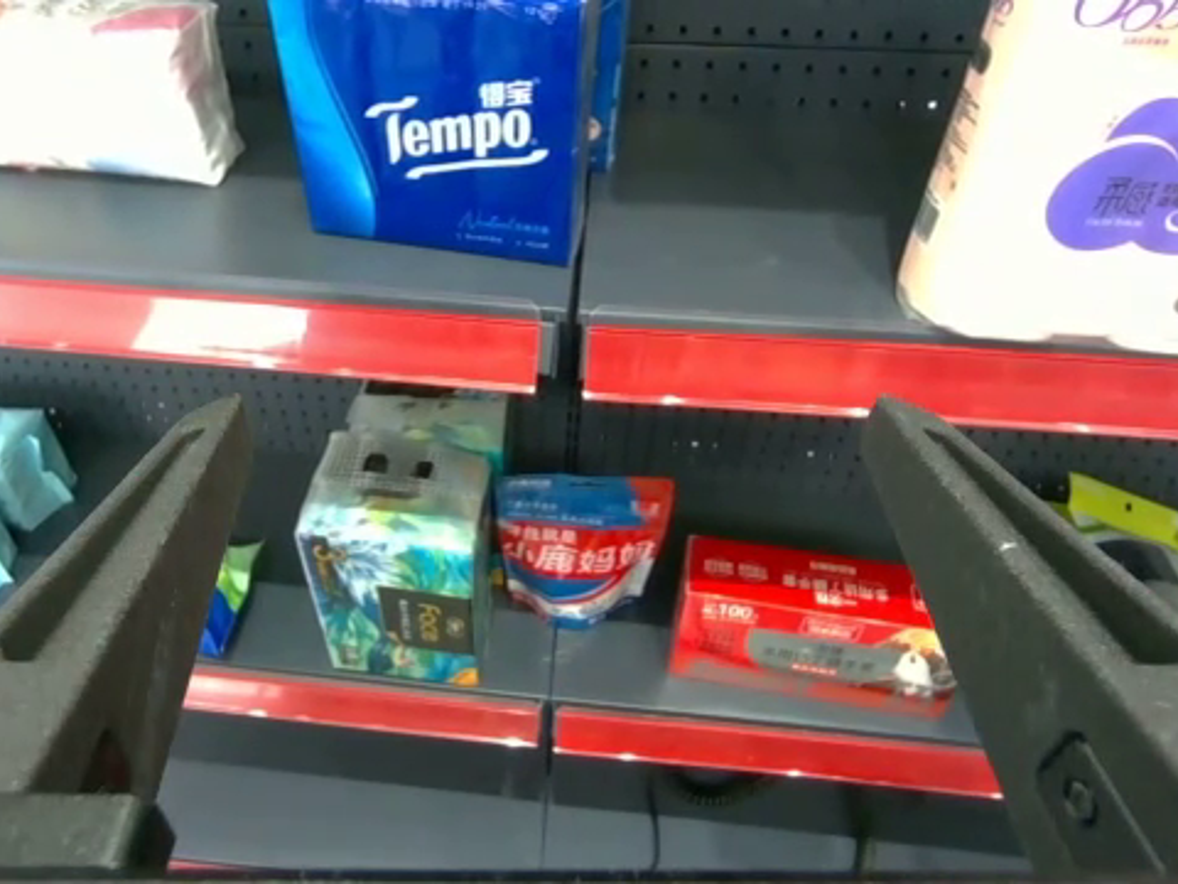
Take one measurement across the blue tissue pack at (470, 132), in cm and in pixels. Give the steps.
Actual span ≈ 16.0 cm
Edges: (295, 132), (587, 132)
Span in pixels = 587 - 295 = 292 px
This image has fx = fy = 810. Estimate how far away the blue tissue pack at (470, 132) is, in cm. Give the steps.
Distance from the camera = focal length × actual span / span in pixels = 810 × 16.0 / 292 = 44.4 cm
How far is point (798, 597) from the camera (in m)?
0.643
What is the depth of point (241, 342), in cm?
44.5
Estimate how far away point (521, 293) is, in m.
0.441
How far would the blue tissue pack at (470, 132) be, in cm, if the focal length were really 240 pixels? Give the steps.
Distance from the camera = focal length × actual span / span in pixels = 240 × 16.0 / 292 = 13.2 cm
